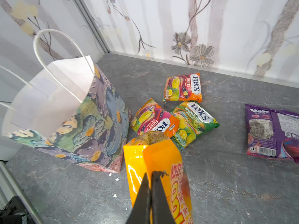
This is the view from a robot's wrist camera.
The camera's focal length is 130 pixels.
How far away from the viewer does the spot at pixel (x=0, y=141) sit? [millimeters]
531
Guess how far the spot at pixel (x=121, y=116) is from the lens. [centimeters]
41.5
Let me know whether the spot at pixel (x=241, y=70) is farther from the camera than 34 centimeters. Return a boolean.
True
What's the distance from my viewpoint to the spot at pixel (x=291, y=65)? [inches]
16.2
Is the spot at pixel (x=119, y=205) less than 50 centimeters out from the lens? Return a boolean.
True
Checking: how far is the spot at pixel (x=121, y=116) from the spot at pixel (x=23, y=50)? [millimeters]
495
